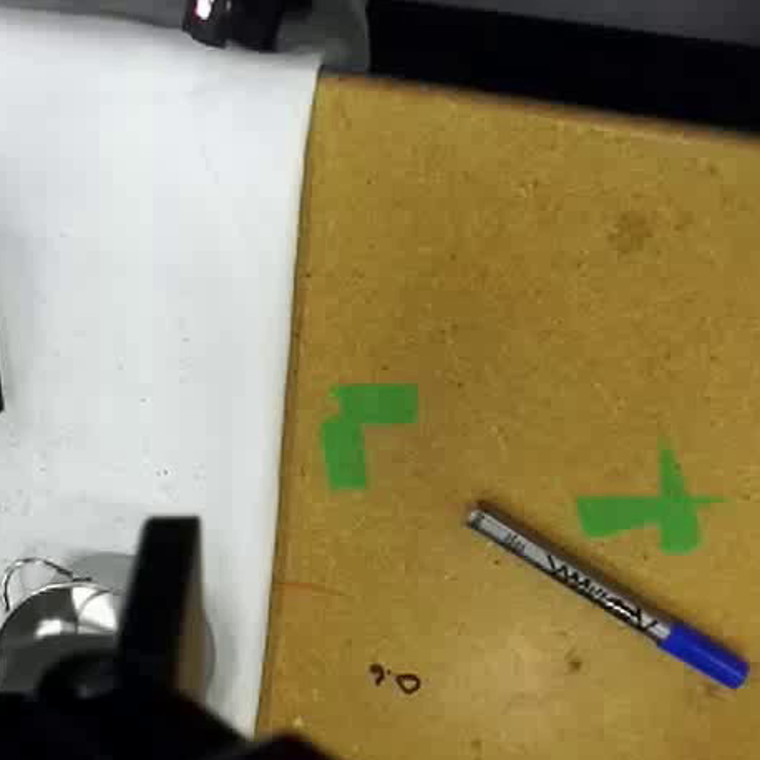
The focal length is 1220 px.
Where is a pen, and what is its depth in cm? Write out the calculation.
Location: (677, 636)
Edge pixels: (469, 515), (746, 679)
Apparent size = √((746 − 469)² + (679 − 515)²) = 322 px
True size ≈ 16.4 cm
Depth = focal length × true size ÷ apparent size = 1220 × 16.4 ÷ 322 = 62.1 cm
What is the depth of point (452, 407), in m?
0.634
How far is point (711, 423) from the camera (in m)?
0.605
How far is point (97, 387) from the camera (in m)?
0.678
